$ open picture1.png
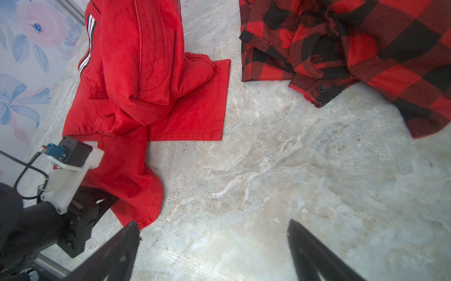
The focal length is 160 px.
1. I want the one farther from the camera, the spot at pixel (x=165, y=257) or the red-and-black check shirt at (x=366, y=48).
the spot at pixel (x=165, y=257)
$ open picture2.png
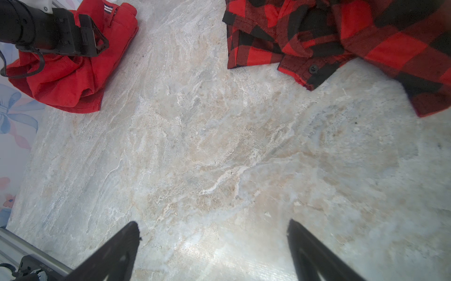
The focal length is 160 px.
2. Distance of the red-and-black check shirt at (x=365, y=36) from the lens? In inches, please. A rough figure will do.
7 inches
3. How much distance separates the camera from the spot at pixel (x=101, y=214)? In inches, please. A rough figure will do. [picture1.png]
11 inches
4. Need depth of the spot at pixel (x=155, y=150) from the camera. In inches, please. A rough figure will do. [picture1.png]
13 inches
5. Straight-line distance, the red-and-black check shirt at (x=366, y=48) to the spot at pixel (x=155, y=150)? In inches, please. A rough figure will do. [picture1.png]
15 inches
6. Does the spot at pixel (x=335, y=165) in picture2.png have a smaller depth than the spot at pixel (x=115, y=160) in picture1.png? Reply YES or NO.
YES
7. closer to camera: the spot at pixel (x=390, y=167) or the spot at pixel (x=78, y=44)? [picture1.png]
the spot at pixel (x=390, y=167)
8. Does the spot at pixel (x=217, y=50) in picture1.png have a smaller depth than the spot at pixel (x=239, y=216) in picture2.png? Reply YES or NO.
NO
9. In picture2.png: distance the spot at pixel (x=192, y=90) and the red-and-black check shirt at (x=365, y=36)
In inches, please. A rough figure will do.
10 inches
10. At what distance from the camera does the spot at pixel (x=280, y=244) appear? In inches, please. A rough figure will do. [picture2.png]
8 inches
